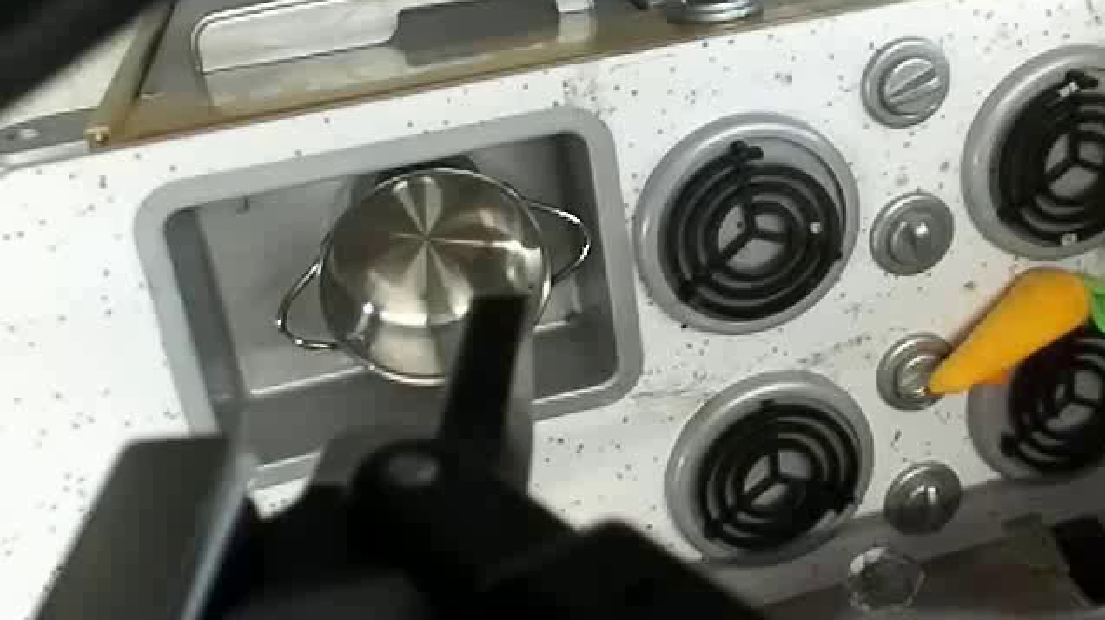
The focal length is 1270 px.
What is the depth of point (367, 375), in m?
0.772
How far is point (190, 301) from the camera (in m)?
0.694
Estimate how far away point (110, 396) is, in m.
0.686
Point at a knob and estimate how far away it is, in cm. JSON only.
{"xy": [911, 70], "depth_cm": 75.0}
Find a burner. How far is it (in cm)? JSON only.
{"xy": [747, 195], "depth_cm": 75.0}
